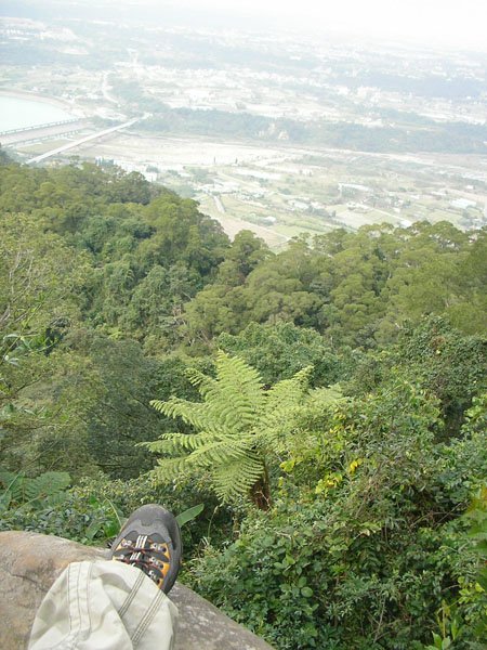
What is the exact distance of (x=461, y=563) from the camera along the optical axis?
2.47 metres

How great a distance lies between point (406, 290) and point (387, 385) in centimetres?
749

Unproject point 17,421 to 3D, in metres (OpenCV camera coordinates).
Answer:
(-2.40, 1.03, 6.46)

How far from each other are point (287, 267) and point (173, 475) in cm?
1383

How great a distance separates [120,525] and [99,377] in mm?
5093

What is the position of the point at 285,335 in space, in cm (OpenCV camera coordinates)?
(69, 17, 1007)

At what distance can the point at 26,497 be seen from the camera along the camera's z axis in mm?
3863

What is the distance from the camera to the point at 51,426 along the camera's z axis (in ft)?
22.5

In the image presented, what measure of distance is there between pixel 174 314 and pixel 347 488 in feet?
45.6

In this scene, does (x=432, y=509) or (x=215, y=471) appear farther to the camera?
(x=215, y=471)

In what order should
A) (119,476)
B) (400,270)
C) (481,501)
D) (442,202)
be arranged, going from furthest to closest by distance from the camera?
(442,202), (400,270), (119,476), (481,501)

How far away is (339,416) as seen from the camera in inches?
153

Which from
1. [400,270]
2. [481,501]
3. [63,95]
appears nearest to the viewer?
[481,501]

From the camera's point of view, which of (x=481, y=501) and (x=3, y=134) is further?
(x=3, y=134)

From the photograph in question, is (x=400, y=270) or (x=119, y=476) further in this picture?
(x=400, y=270)

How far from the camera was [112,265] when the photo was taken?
18219mm

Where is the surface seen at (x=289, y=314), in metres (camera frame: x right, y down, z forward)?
(1.20, -0.27, 15.92)

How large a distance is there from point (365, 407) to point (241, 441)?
1310 millimetres

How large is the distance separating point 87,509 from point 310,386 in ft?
17.8

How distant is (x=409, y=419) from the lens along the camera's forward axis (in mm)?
3365

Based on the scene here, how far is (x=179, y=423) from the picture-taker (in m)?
7.54

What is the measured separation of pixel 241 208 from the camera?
3703 cm

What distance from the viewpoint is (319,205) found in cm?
3853
